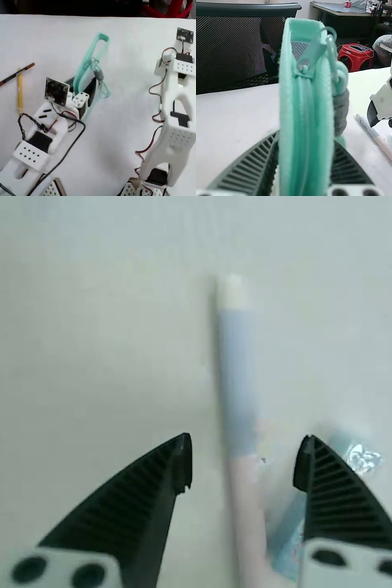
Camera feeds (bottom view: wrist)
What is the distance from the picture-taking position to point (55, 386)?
168 millimetres

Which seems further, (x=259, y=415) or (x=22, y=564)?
(x=259, y=415)

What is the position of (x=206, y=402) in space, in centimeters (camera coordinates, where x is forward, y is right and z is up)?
(16.3, 0.5, -0.5)

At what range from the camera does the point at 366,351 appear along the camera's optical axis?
156mm

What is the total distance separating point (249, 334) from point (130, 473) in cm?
8.0

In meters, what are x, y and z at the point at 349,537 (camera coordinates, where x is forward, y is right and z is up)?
(0.082, 0.035, -0.033)

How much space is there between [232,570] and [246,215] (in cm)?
15.6

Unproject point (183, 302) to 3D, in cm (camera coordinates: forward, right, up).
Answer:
(16.1, -0.5, 3.9)

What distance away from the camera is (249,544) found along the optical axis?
163 mm

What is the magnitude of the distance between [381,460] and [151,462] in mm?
102

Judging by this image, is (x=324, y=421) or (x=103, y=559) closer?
(x=103, y=559)

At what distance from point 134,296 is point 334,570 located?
131mm

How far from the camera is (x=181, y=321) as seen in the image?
161mm

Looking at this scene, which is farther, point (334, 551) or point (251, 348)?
point (251, 348)

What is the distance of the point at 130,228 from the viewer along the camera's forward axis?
0.529 ft

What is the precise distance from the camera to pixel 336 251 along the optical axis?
0.507ft

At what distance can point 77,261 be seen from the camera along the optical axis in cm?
16.4

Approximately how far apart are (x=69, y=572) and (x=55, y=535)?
1.6cm

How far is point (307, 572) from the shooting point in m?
0.073

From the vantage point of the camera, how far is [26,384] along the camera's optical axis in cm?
16.9
